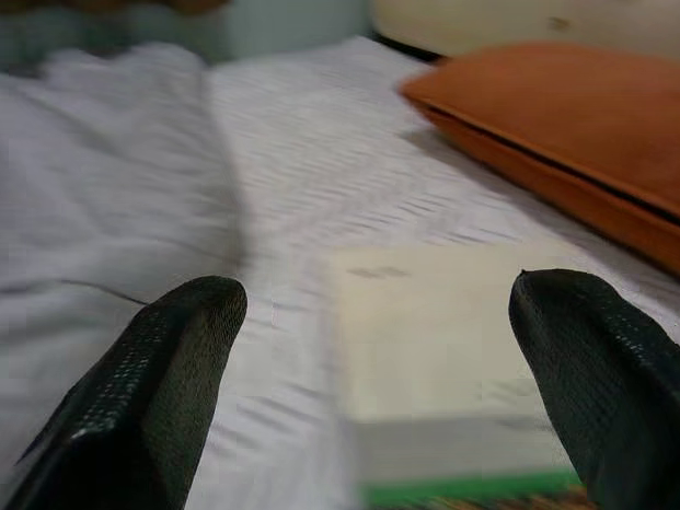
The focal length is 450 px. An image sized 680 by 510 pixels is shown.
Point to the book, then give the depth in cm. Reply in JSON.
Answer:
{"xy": [439, 354], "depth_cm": 27.6}

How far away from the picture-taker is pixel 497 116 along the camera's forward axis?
1.354 feet

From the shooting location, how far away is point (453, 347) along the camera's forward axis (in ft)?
0.915

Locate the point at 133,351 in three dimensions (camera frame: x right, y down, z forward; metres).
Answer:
(-0.031, 0.015, 0.066)

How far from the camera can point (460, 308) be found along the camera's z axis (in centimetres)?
30.5

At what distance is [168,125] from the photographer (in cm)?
54.0

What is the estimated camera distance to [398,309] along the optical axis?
1.008 ft

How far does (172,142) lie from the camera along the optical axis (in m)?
0.500

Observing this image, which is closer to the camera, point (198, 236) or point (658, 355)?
point (658, 355)

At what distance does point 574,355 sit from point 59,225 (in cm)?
41.5

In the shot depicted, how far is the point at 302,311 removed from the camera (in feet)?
1.022

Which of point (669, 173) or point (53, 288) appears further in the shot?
point (669, 173)

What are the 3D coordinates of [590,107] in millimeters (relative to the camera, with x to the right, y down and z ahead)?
(205, -121, 354)

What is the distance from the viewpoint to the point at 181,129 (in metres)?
0.534

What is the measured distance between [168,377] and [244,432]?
0.637 ft

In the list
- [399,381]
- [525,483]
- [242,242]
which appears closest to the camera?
[525,483]

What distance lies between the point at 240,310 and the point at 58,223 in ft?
1.159

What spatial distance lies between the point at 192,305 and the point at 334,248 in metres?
0.293
